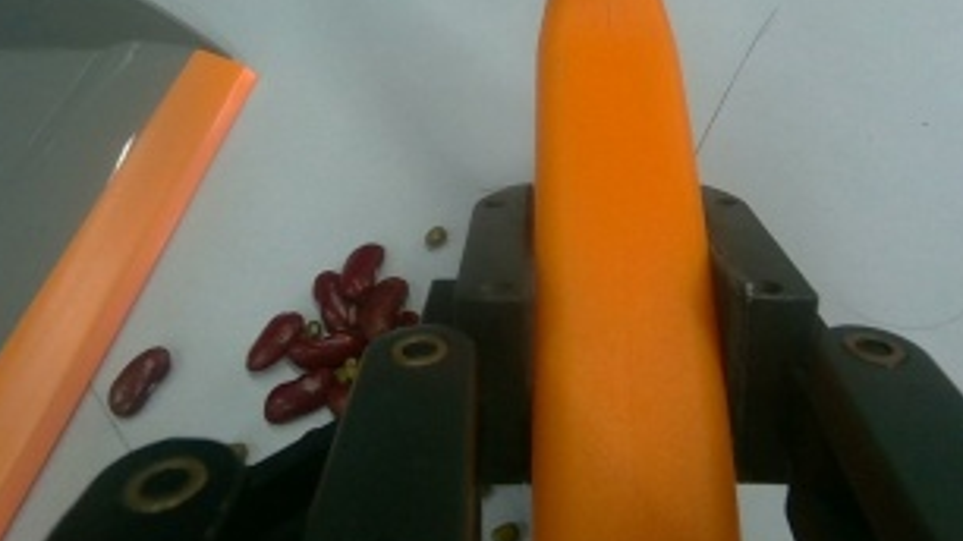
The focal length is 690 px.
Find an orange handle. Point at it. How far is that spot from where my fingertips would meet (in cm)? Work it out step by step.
Where the fingertips would meet: pixel (597, 243), depth: about 11.2 cm
Orange handle: pixel (630, 460), depth: about 7.2 cm
Forward = object depth - fingertip depth = 7.2 - 11.2 = -4.0 cm
Right of the fingertips: about 0.0 cm
Down from the fingertips: about 2.1 cm
Total distance = sqrt(forward^2 + right^2 + down^2) = sqrt((-4.0)^2 + 0.0^2 + 2.1^2) = 4.5 cm
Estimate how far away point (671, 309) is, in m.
0.082
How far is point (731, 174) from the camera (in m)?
0.180
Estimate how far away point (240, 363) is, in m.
0.148
